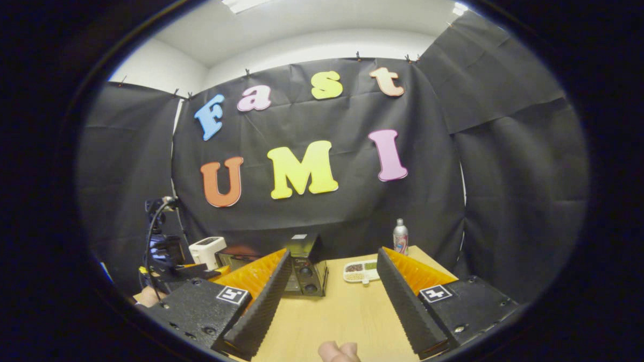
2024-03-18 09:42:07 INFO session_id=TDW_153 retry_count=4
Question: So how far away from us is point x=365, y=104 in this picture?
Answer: 889 mm.

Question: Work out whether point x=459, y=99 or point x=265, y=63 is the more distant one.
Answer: Point x=265, y=63.

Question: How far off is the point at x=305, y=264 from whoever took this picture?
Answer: 430 mm.

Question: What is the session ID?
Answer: The session ID is TDW_153.

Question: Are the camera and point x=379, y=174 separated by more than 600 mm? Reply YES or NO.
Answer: YES.

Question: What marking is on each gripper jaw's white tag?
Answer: A black-and-white square marker pattern

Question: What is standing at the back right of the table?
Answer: It is a bottle.

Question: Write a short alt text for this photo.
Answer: A two-jawed gripper reaches over a wooden table in front of black curtains with colorful letters on them.

